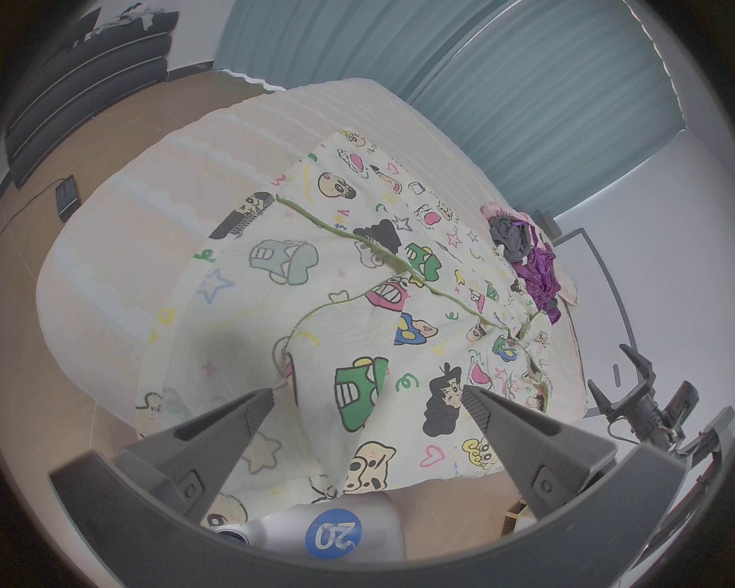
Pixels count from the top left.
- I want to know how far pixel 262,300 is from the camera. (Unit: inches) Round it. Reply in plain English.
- Pixel 262,300 lies at roughly 4 inches from the camera.
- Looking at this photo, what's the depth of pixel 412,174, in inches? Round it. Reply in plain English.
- Judging by eye, pixel 412,174 is 13 inches from the camera.
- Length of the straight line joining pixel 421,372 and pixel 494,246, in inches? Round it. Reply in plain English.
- As the crow flies, pixel 421,372 to pixel 494,246 is 18 inches.
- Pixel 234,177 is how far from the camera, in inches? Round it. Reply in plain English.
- The distance between the camera and pixel 234,177 comes out to 5 inches.
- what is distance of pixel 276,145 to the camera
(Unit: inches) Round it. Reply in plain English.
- The image puts pixel 276,145 at a depth of 7 inches.
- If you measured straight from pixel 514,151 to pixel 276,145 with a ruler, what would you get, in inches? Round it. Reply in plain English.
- The 3D distance between pixel 514,151 and pixel 276,145 comes to 73 inches.
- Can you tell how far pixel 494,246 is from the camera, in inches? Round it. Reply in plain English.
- Pixel 494,246 lies at roughly 18 inches from the camera.
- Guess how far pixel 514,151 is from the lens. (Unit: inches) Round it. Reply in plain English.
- Pixel 514,151 appears at a camera distance of 44 inches.
